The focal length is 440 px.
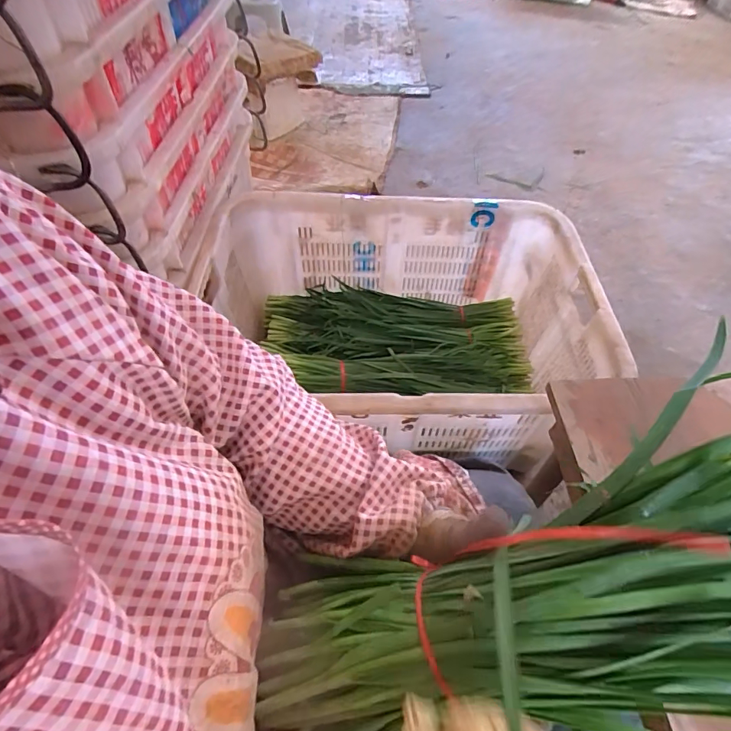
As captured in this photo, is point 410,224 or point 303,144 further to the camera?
point 303,144

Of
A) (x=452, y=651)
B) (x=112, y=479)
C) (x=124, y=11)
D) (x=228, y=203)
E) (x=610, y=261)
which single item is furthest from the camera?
(x=610, y=261)

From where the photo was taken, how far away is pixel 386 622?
28.7 cm

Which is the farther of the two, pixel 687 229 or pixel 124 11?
pixel 687 229

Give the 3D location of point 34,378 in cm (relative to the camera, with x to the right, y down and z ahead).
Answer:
(-13.7, 0.5, 19.6)

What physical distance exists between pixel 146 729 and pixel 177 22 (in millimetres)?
799

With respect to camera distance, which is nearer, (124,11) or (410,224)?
(124,11)

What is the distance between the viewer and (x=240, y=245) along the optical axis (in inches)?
34.80

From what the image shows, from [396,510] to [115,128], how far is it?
20.36 inches

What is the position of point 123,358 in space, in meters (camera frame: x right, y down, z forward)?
(-0.115, -0.004, 0.221)

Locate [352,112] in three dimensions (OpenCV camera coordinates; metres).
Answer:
(-0.042, -0.932, 1.588)

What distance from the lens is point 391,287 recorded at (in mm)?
992

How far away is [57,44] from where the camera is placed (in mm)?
445

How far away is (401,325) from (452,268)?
17.1 centimetres

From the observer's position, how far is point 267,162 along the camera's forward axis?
1.365m

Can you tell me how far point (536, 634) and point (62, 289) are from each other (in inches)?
11.55

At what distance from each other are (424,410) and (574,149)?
1444 mm

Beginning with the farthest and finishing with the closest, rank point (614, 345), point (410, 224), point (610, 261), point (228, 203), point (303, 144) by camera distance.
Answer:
point (303, 144)
point (610, 261)
point (410, 224)
point (228, 203)
point (614, 345)

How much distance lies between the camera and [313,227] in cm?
85.8

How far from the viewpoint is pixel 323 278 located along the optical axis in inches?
38.08

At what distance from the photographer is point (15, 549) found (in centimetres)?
16.5

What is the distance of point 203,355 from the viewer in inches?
11.57

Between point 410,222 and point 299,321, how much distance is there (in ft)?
1.017
